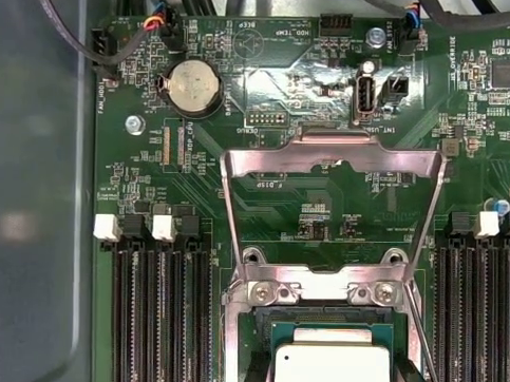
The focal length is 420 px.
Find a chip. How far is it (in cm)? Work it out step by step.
Location: (504, 69)
Edges: (505, 58), (505, 88)
Apparent size = 88 - 58 = 30 px
True size ≈ 1.2 cm
Distance = focal length × true size / apparent size = 420 × 1.2 / 30 = 16.8 cm
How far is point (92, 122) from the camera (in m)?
0.163
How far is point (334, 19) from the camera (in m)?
0.161
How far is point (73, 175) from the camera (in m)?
0.153
